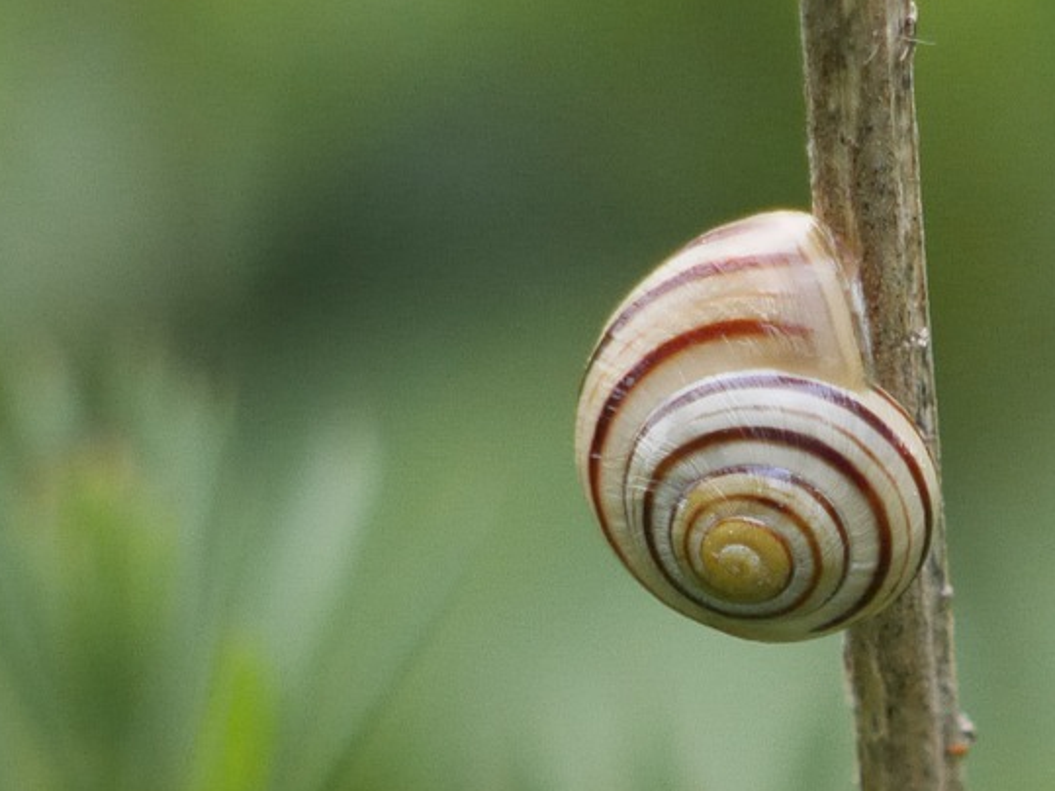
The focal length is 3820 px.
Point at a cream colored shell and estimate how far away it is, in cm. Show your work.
Pixel: (750, 437)
Edge pixels: (695, 243), (811, 633)
Size in the image = √((811 - 695)² + (633 - 243)²) = 407 px
Real size ≈ 2.0 cm
Distance from the camera = focal length · real size / size in the image = 3820 · 2.0 / 407 = 18.8 cm
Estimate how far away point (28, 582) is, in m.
0.19
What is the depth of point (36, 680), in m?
0.19
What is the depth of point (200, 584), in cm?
19.8
